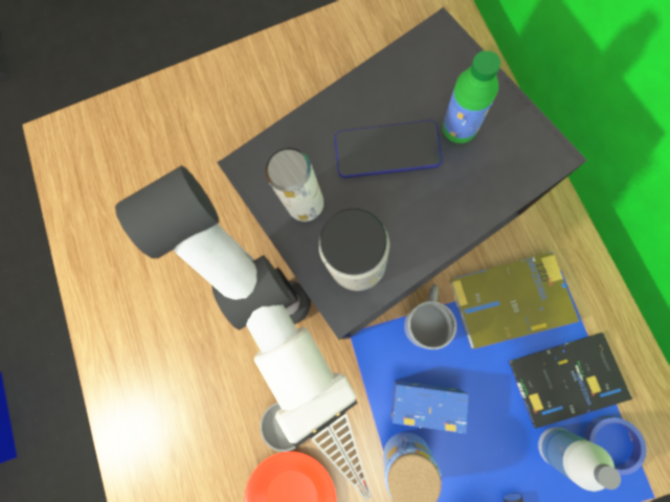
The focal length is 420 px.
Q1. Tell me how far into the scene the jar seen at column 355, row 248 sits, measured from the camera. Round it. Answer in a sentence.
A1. The distance from the camera to the jar seen at column 355, row 248 is 45 cm.

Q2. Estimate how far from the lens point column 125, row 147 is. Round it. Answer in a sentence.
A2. Point column 125, row 147 appears at a camera distance of 96 cm.

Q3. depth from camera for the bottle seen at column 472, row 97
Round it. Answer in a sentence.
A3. The bottle seen at column 472, row 97 is at a depth of 50 cm.

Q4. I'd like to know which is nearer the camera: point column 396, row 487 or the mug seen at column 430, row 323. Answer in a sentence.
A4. Of point column 396, row 487 and the mug seen at column 430, row 323, the camera is closer to point column 396, row 487.

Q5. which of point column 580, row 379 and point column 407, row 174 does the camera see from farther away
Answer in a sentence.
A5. Depth comparison of point column 580, row 379 and point column 407, row 174: the farther is point column 580, row 379.

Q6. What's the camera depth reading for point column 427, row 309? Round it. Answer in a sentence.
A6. Looking through the camera, point column 427, row 309 is about 82 cm away.

